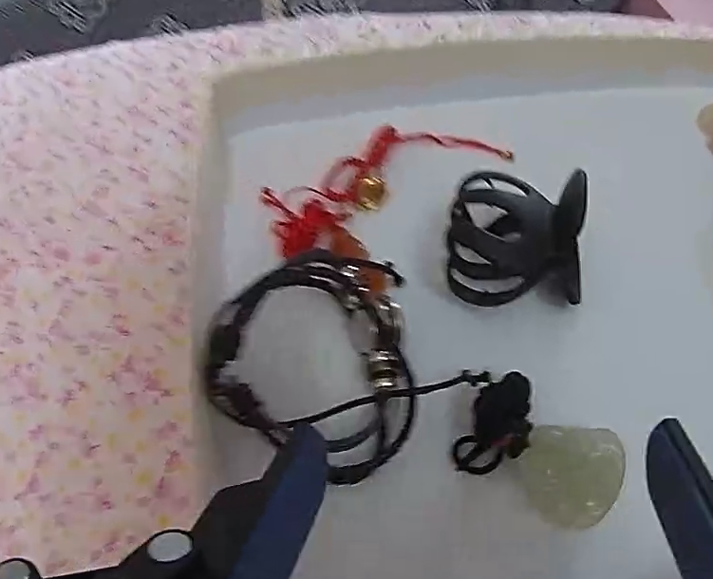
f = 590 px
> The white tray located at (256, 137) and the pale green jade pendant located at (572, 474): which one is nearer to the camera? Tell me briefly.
That's the pale green jade pendant.
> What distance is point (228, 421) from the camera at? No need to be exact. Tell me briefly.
Somewhere near 0.19 m.
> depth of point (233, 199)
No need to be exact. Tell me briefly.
It's about 0.24 m away.
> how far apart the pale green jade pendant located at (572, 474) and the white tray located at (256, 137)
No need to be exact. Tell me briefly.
They're about 0.20 m apart.
